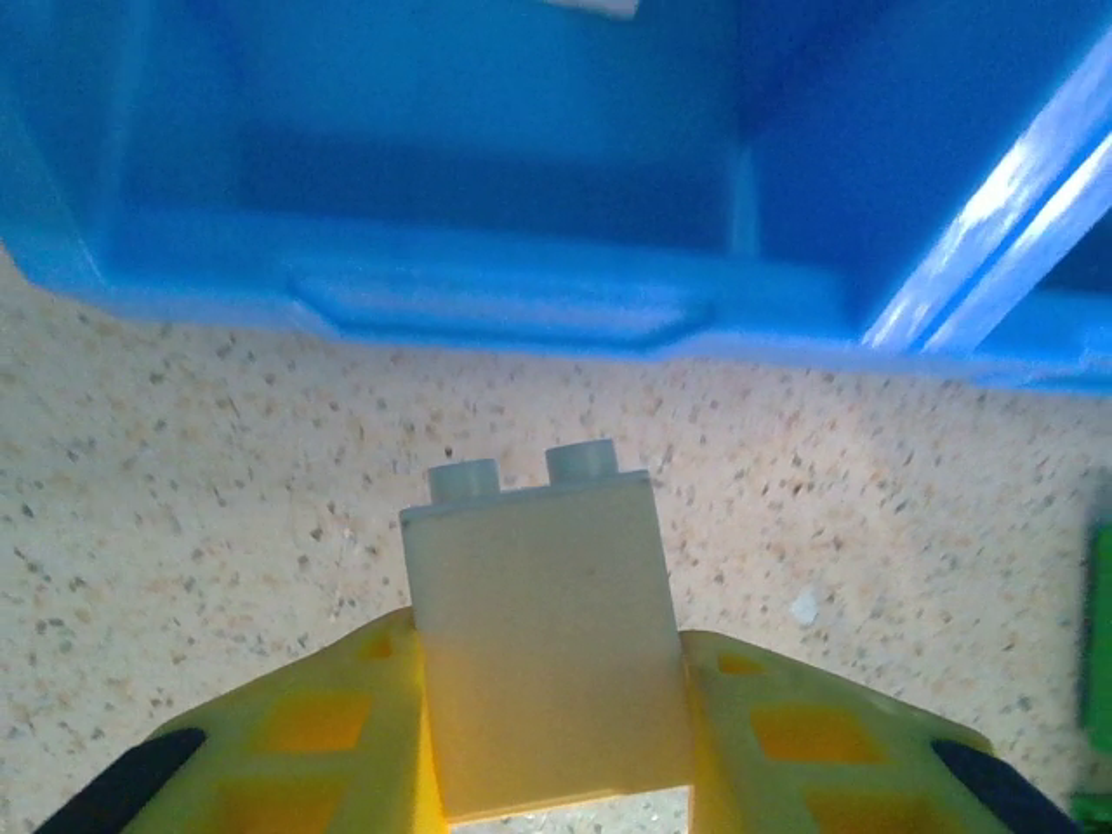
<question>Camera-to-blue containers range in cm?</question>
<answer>~11.7 cm.</answer>
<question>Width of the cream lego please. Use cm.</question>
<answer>~3.1 cm.</answer>
